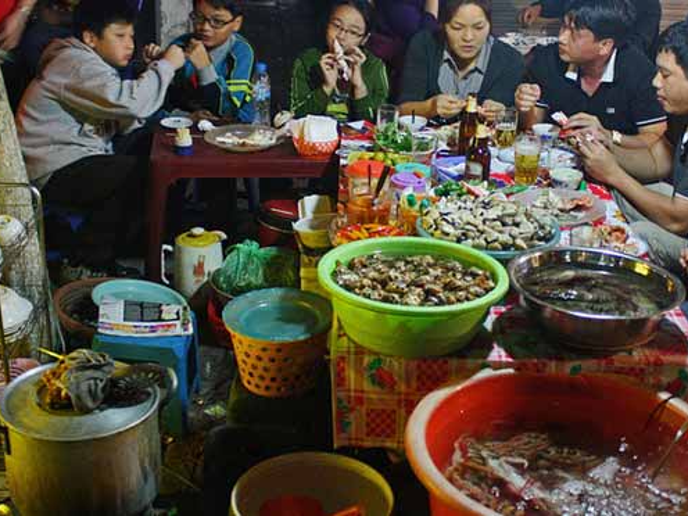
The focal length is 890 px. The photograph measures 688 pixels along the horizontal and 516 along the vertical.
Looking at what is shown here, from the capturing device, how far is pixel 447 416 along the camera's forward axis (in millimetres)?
2165

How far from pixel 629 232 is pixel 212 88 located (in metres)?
3.14

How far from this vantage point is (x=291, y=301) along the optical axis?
3.68m

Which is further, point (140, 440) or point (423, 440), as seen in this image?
point (140, 440)

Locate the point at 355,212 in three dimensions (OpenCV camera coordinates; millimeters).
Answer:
(48, -174, 3428)

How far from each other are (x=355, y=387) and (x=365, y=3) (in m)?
3.57

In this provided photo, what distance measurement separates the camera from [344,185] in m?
3.93

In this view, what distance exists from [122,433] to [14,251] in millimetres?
1225

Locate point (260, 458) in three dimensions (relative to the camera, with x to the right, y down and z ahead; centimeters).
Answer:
(-31, 76, 342)

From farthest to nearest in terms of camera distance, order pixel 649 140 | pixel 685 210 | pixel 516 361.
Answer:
pixel 649 140 > pixel 685 210 > pixel 516 361

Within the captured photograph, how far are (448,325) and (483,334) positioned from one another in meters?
0.26

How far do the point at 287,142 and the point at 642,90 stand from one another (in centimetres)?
214

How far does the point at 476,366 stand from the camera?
2.42 metres

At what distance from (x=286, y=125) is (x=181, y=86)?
3.18 feet

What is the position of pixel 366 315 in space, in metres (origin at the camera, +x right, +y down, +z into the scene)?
(0.06, 0.15, 2.36)

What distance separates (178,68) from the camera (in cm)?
539

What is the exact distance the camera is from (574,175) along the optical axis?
3872 millimetres

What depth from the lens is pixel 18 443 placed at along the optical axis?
289 cm

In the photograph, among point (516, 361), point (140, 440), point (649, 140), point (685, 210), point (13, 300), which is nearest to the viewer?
point (516, 361)

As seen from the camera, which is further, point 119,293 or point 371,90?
point 371,90

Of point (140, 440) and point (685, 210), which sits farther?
point (685, 210)

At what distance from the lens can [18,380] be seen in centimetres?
307

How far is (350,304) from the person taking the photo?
238 centimetres
